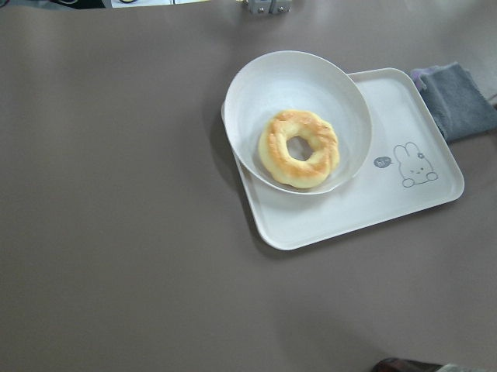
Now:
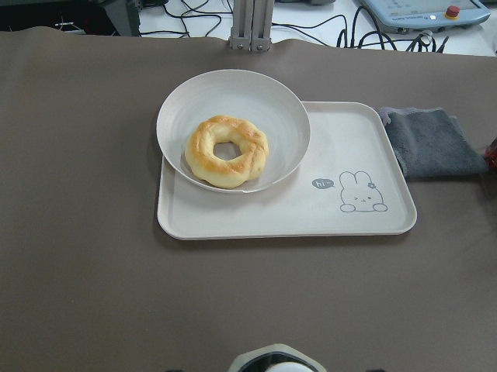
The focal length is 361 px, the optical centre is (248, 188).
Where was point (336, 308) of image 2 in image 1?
[423, 276]
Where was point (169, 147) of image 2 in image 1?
[241, 153]
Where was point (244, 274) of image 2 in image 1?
[347, 266]
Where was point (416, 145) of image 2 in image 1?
[448, 108]
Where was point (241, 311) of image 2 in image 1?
[356, 299]
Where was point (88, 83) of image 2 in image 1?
[114, 82]
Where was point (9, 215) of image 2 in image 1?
[112, 263]
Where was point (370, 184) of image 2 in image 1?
[419, 155]
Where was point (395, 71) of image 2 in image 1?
[408, 21]
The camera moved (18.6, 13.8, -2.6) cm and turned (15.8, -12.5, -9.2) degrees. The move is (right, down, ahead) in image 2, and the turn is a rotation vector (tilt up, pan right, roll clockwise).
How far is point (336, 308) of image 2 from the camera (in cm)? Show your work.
Same point in image 1: (423, 276)
Lens distortion: small
With the camera's turn undone = (423, 276) rotated by (-15.8, 12.5, 9.2) degrees = (538, 462)
Parallax in x = 538 - 336 = 202 px
Pixels from centre = 538 - 248 = 290 px
Depth = (focal length · move right - pixels from centre · move ahead) / parallax = (361 · 18.6 - 290 · (-2.6)) / 202 = (6714.6 - (-754)) / 202 = 7468.6 / 202 = 37.0 cm
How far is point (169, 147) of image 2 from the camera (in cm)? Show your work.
Same point in image 1: (241, 153)
Lens distortion: small
With the camera's turn undone = (241, 153) rotated by (-15.8, 12.5, 9.2) degrees = (319, 260)
Parallax in x = 319 - 169 = 150 px
Pixels from centre = 319 - 248 = 71 px
Depth = (focal length · move right - pixels from centre · move ahead) / parallax = (361 · 18.6 - 71 · (-2.6)) / 150 = (6714.6 - (-184.6)) / 150 = 6899.2 / 150 = 46.0 cm
